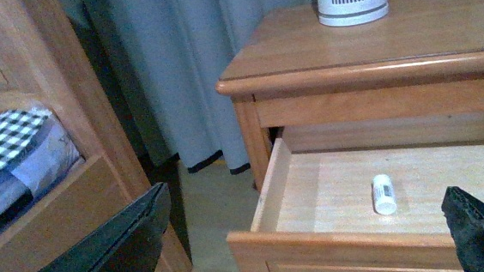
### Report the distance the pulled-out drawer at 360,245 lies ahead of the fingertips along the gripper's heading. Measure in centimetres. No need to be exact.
Along where the gripper points, the separation between its tips and the pulled-out drawer at 360,245 is 16 cm.

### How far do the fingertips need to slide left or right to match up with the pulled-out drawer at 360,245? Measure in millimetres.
The left-right offset of the pulled-out drawer at 360,245 with respect to the end effector is 79 mm right.

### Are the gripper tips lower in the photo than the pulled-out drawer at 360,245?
Nope.

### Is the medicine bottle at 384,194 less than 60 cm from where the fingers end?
yep

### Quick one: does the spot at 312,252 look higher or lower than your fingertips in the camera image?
The spot at 312,252 is lower in the camera image.

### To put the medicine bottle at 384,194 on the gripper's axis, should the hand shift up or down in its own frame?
For pointing at the medicine bottle at 384,194, the required vertical shift in the end effector's frame is down.

